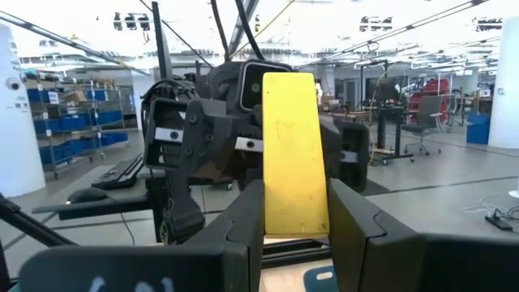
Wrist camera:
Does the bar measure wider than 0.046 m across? No
